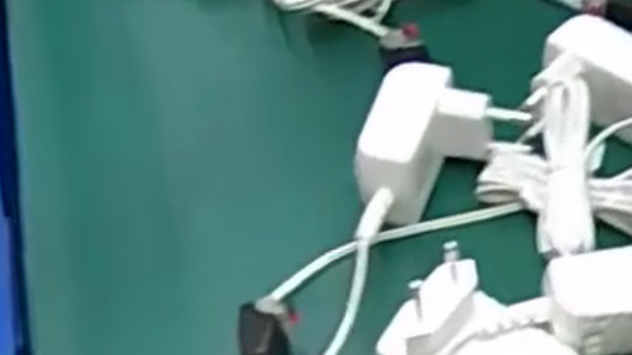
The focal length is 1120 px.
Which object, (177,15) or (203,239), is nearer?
(177,15)

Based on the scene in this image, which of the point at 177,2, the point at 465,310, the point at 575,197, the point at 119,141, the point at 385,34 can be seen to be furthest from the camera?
the point at 119,141

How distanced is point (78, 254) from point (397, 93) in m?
0.294

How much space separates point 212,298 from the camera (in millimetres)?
653

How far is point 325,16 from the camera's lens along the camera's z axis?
525 mm

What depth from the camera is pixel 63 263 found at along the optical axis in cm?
67.1

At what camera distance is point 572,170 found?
1.377 ft

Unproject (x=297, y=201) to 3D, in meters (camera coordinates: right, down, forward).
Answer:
(-0.010, 0.013, 0.609)

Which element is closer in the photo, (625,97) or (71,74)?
(625,97)

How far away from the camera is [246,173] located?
2.016 feet

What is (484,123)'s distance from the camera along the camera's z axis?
1.436 feet

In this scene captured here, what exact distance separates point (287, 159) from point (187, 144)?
0.195 feet

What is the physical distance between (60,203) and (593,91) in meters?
0.338

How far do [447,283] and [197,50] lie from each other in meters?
0.256

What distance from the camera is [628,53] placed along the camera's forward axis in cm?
44.4

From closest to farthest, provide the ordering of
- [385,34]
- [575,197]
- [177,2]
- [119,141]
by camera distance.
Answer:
[575,197]
[385,34]
[177,2]
[119,141]

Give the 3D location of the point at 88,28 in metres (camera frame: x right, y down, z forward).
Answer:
(-0.119, -0.079, 0.600)

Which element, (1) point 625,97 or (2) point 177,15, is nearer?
(1) point 625,97

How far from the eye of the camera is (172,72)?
1.950 ft

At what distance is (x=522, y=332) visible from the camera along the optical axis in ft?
1.200

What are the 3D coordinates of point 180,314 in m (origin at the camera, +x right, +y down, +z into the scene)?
(-0.078, 0.079, 0.662)

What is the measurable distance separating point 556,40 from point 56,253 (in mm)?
343

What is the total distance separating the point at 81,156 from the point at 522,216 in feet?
0.974
